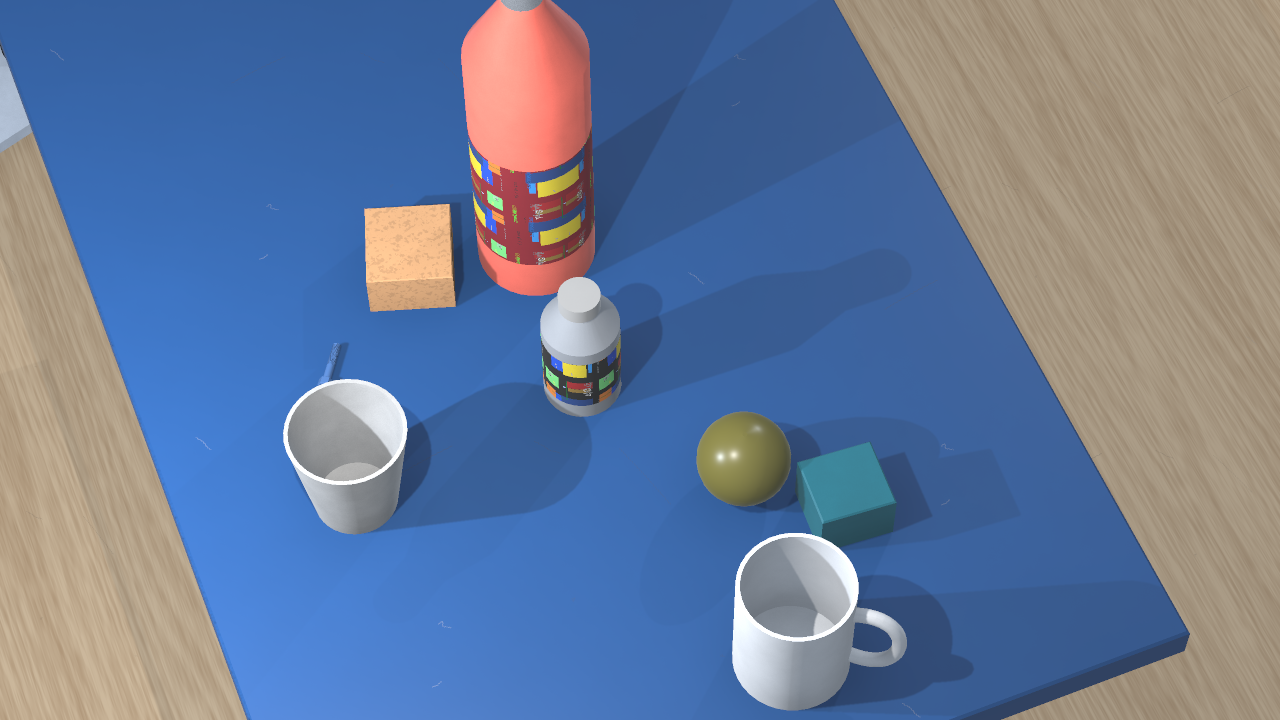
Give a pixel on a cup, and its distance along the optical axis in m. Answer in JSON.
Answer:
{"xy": [348, 452], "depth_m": 2.146}

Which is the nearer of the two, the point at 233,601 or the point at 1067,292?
the point at 233,601

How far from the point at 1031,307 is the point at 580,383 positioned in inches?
43.07

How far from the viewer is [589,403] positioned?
2165mm

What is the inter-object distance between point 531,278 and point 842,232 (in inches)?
9.44

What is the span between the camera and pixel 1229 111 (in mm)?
3273

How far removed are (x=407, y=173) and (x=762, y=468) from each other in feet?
1.308

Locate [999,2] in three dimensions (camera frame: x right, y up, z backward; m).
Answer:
(0.400, 0.398, -3.357)

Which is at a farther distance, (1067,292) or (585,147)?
(1067,292)

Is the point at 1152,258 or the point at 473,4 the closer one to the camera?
the point at 473,4

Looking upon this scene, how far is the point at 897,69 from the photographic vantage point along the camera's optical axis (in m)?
3.307

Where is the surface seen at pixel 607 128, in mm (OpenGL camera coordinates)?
(-25, 178, -2320)

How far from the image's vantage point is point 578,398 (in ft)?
7.082

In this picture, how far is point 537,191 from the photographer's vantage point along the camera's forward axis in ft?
6.977

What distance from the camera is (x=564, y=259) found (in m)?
2.208

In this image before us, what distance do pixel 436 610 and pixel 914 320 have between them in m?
0.419

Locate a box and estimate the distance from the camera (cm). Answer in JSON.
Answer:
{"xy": [409, 257], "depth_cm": 220.8}

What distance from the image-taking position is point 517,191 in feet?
6.979

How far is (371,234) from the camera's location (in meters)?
2.219
